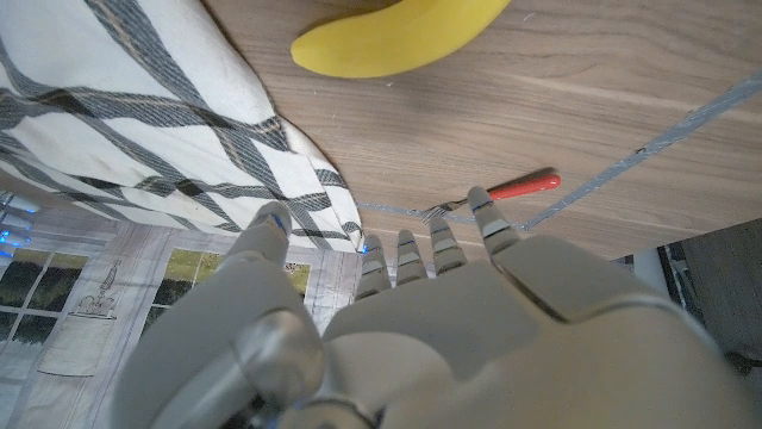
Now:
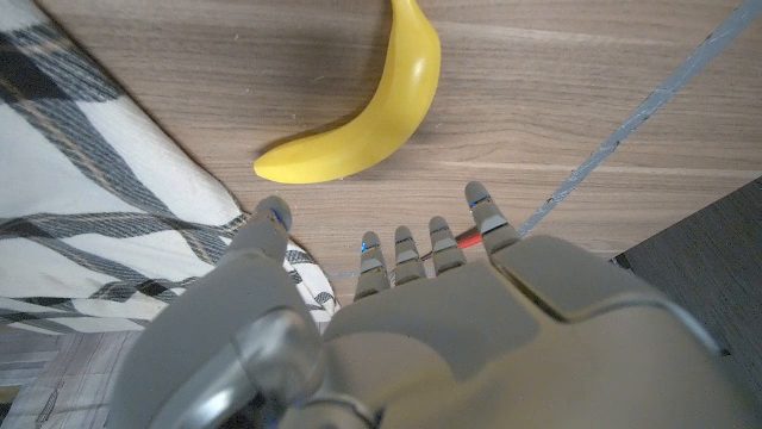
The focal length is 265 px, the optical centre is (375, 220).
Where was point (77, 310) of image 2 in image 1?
[126, 198]
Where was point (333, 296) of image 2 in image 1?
[361, 227]
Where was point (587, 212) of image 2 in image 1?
[682, 176]
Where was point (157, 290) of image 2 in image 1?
[194, 191]
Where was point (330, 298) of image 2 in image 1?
[357, 229]
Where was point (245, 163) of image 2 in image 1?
[282, 49]
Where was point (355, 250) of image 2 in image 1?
[390, 181]
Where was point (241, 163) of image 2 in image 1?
[277, 48]
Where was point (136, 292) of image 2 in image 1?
[175, 190]
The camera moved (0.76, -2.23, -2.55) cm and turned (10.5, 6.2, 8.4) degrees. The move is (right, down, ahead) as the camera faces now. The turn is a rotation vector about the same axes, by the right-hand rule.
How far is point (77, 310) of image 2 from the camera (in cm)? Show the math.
Same point in image 1: (126, 198)
Lens distortion: small, but non-square pixels can throw off triangulation
Estimated depth ~ 41.5 cm
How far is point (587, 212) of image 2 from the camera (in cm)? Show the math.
Same point in image 1: (682, 176)
Lens distortion: small
Without the rotation = (682, 176) rotated by (-10.5, -6.2, -8.4) degrees = (611, 190)
Disparity in x = 611 - 587 = 24 px
Pixels from centre = 611 - 375 = 236 px
Depth = (focal length * move right - pixels from centre * move ahead) / disparity = (265 * 0.76 - 236 * (-2.55)) / 24 = (201.4 - (-601.8)) / 24 = 803.2 / 24 = 33.5 cm
